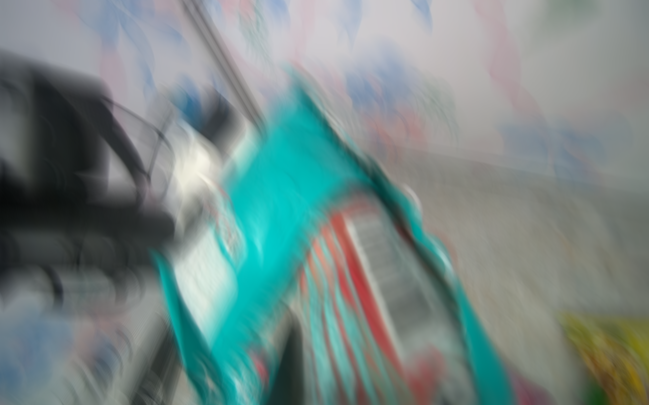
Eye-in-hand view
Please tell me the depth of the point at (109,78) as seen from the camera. 429 mm.
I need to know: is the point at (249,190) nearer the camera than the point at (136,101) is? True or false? True.
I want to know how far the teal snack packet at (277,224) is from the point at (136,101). 562 mm.
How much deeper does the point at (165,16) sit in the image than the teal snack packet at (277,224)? 397 mm.
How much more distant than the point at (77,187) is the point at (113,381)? 338 mm.
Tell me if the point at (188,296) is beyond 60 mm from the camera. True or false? True.
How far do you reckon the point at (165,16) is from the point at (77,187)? 512 mm.
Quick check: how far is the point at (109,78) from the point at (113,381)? 585 mm.
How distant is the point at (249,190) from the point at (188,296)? 60 mm.
